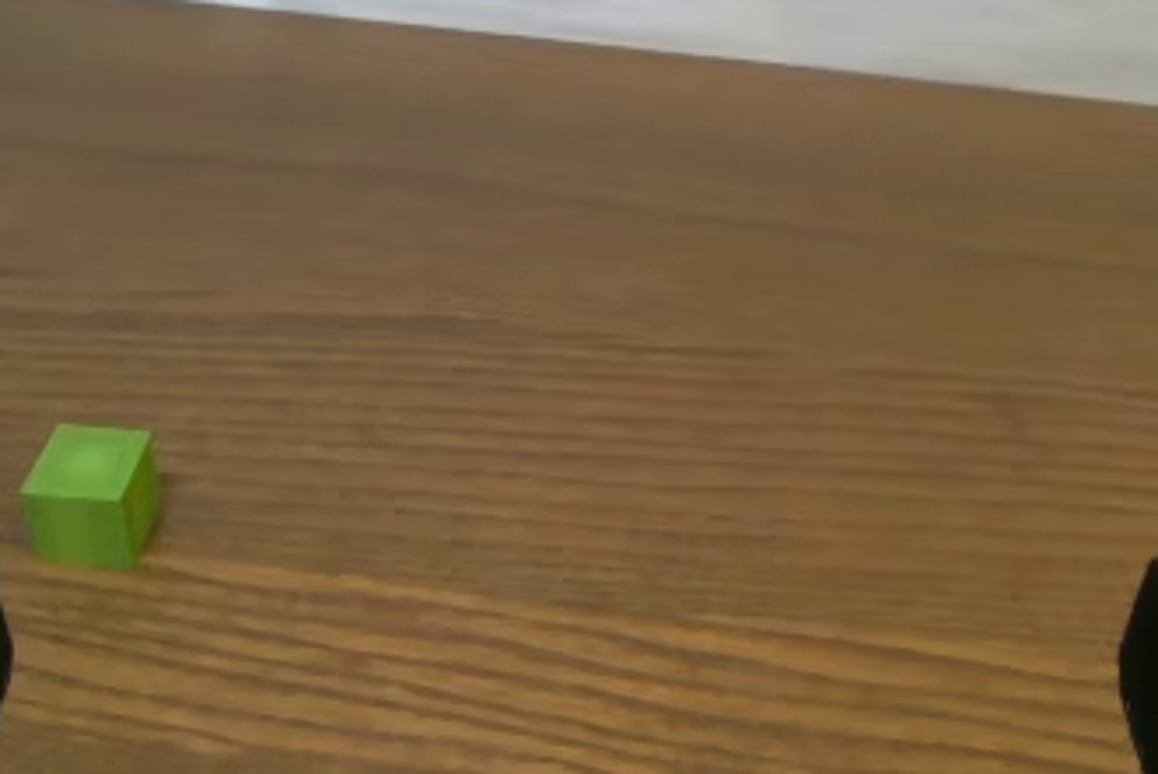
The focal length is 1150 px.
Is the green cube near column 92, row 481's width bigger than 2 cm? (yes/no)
Yes.
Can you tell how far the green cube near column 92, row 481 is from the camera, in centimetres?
30.3 cm.
